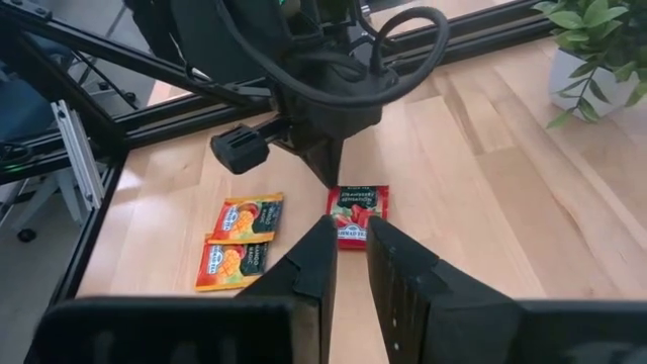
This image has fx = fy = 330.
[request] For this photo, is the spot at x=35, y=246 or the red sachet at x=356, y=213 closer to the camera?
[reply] The red sachet at x=356, y=213.
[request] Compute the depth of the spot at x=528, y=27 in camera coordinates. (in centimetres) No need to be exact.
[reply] 42 centimetres.
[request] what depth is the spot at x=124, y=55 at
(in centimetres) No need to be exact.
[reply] 40 centimetres.
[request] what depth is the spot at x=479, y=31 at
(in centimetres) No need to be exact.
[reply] 45 centimetres.
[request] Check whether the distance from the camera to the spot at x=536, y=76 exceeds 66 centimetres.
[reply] No.
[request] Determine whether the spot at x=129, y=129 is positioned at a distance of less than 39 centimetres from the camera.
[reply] No.
